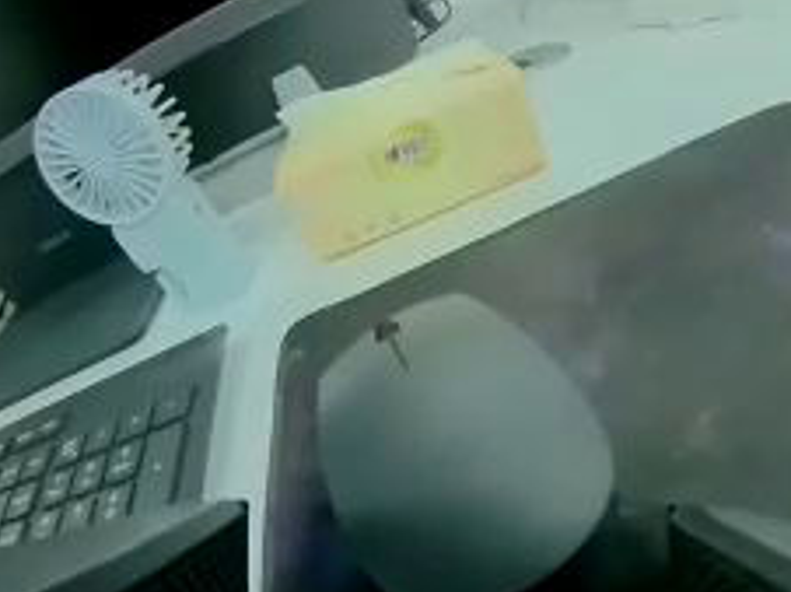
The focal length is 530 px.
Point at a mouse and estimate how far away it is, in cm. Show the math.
Location: (460, 450)
Endpoints: (337, 514), (578, 393)
Size in pixels = sqrt((578 - 337)**2 + (514 - 393)**2) = 270 px
Real size ~ 5.9 cm
Distance = focal length * real size / size in pixels = 530 * 5.9 / 270 = 11.6 cm
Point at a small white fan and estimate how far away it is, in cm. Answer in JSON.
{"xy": [110, 138], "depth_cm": 21.2}
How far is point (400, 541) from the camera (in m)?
0.098
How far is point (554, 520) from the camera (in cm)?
9.4
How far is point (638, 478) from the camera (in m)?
0.116
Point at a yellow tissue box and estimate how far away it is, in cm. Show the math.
Location: (428, 138)
Endpoints: (278, 194), (528, 104)
Size in pixels = sqrt((528 - 278)**2 + (194 - 104)**2) = 266 px
Real size ~ 12.0 cm
Distance = focal length * real size / size in pixels = 530 * 12.0 / 266 = 23.9 cm
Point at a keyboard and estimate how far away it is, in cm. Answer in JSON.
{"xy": [110, 450], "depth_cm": 17.3}
